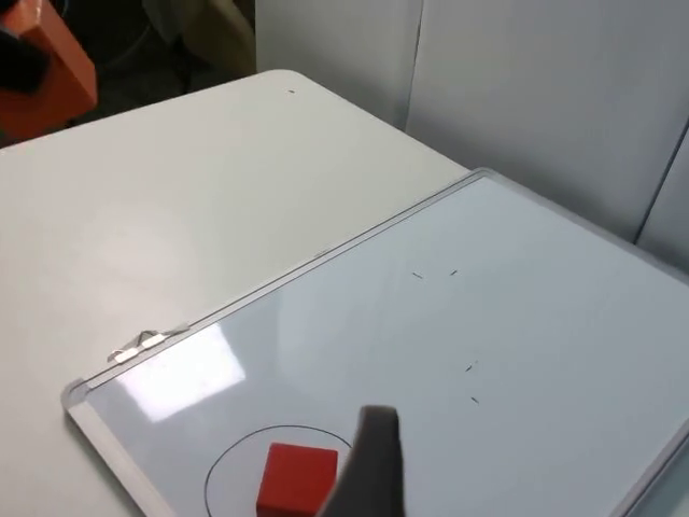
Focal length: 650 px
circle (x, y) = (221, 465)
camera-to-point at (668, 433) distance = 58cm
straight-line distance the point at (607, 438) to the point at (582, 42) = 44cm
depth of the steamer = no steamer visible
